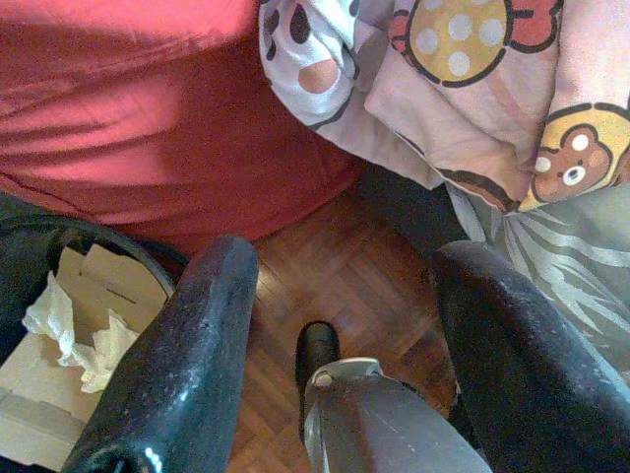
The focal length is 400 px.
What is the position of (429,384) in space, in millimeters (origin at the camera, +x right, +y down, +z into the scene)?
(194, 248, 657)

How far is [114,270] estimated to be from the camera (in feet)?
1.51

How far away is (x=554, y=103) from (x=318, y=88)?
0.15m

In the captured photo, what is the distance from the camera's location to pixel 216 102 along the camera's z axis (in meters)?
0.31

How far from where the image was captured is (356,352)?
663 mm

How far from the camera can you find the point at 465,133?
27.6 cm

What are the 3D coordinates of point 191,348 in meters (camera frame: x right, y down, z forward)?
(-0.019, 0.017, 0.061)

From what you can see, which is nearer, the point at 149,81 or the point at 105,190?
the point at 149,81

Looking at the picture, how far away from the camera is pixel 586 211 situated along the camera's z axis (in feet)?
0.97

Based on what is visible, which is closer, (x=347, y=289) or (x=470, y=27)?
(x=470, y=27)

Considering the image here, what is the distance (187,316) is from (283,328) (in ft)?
2.03

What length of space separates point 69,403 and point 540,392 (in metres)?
0.57

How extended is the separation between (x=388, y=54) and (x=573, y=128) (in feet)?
0.41

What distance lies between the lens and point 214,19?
23.5cm

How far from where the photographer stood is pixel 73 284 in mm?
485

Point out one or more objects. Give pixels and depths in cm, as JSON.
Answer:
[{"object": "dark bin", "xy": [59, 324], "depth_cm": 49.8}]

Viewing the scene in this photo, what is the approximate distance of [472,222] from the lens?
42.6 centimetres

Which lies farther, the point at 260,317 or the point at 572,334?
the point at 260,317
